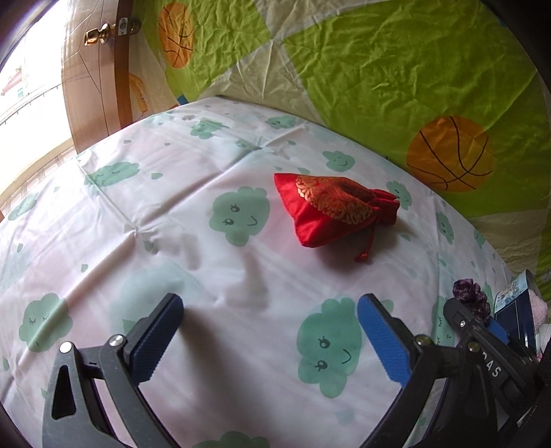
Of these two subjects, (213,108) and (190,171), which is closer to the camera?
(190,171)

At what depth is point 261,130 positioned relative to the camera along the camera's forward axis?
27.4cm

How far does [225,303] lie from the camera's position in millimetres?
118

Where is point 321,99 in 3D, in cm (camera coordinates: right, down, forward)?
(7.9, -20.7, 26.6)

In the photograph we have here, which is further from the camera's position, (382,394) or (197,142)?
(197,142)

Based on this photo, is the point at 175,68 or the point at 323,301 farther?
the point at 175,68

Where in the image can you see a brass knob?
(98, 34)

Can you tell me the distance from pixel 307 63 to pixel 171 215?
281 millimetres

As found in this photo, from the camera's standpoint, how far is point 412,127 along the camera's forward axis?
0.714 ft

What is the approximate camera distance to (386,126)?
0.24 meters

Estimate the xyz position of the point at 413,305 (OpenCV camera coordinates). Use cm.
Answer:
(12.0, 5.8, 13.8)

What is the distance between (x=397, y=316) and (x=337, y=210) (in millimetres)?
95

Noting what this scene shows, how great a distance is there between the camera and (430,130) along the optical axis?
203mm

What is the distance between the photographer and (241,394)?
8.7 cm

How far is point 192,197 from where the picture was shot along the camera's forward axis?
0.17 meters

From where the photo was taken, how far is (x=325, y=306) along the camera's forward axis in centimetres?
12.9

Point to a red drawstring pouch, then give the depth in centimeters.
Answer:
[330, 210], 14.5 centimeters

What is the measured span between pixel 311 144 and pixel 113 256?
27.3cm

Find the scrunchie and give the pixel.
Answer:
[472, 296]

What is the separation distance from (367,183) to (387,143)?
3.75 inches
